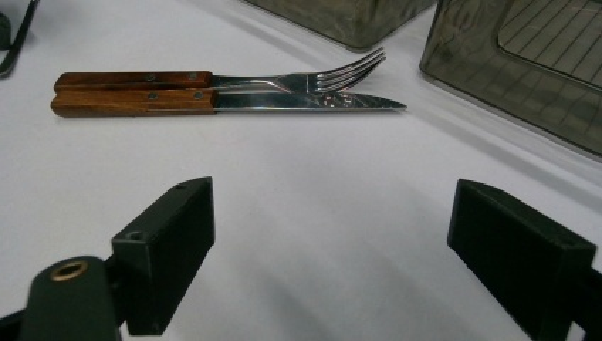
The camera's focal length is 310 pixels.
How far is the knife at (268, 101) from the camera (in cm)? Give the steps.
Physical size ≈ 19.4 cm
Edge pixels: (51, 103), (389, 100)
Apparent size = sqrt((389 - 51)^2 + (103 - 100)^2) = 338 px
Distance from the camera = focal length * physical size / apparent size = 310 * 19.4 / 338 = 17.8 cm
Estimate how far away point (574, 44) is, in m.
0.20
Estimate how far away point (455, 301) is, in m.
0.11
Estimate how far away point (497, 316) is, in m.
0.11
